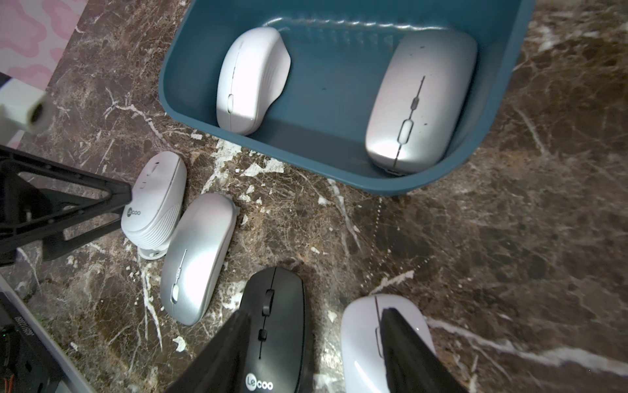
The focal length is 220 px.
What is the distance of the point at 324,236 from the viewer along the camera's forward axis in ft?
0.598

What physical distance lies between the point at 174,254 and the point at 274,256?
0.300ft

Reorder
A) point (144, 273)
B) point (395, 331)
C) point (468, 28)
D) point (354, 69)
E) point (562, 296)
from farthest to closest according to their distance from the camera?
1. point (144, 273)
2. point (354, 69)
3. point (468, 28)
4. point (562, 296)
5. point (395, 331)

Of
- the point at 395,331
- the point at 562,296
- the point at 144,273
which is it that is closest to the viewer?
the point at 395,331

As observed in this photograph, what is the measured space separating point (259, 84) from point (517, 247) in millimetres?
228

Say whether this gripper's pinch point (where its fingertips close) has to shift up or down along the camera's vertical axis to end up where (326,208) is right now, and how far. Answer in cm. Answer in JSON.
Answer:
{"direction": "up", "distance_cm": 4.2}

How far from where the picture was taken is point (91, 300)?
25.9 cm

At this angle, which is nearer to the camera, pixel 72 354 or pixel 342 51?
pixel 342 51

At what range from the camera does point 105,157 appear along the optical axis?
30.8 cm

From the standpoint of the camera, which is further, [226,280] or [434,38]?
[226,280]

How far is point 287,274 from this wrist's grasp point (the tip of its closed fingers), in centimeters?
7.8

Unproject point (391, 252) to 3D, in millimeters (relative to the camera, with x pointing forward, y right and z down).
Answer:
(163, 60, 38)

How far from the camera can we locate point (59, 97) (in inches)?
15.43

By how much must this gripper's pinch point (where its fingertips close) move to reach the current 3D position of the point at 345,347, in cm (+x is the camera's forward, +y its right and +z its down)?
(4.8, 2.1, 4.1)

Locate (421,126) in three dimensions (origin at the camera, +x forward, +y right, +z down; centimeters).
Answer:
(14.7, 7.4, -4.4)

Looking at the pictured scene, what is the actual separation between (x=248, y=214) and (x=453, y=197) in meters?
0.172

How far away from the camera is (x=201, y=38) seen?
0.678 ft

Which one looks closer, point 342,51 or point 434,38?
point 434,38

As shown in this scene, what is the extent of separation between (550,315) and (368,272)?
0.105 metres

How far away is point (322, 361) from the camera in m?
0.164

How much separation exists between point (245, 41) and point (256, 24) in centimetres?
4.7

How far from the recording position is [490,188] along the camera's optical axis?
151 millimetres

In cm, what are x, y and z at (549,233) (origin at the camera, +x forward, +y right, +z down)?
(13.6, 14.8, 2.1)

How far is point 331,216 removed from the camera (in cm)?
18.4

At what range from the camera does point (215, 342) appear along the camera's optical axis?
7.3cm

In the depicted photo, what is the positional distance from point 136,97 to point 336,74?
0.966 ft

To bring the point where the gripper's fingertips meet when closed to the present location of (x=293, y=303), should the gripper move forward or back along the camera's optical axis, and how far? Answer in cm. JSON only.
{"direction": "forward", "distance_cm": 6.4}
